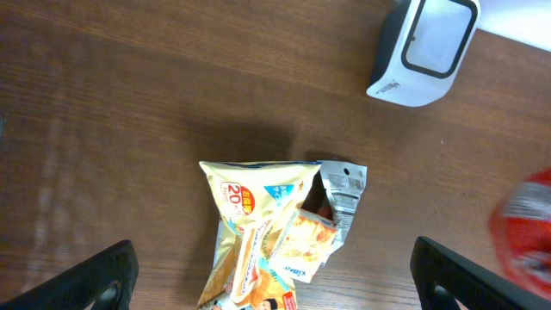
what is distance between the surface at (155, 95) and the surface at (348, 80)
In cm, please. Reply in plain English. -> Just about 24.8 cm.
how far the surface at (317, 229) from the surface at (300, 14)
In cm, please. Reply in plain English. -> 27.4 cm
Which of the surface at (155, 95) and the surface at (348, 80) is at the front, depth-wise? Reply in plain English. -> Going with the surface at (155, 95).
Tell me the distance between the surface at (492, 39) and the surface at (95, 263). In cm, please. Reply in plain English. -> Approximately 56.4 cm.
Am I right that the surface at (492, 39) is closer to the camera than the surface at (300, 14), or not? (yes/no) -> No.
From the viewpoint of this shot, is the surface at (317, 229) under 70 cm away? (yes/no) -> Yes.
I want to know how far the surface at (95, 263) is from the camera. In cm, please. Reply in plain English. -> The depth is 7.4 cm.
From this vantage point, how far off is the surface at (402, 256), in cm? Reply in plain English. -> It's about 39.7 cm away.
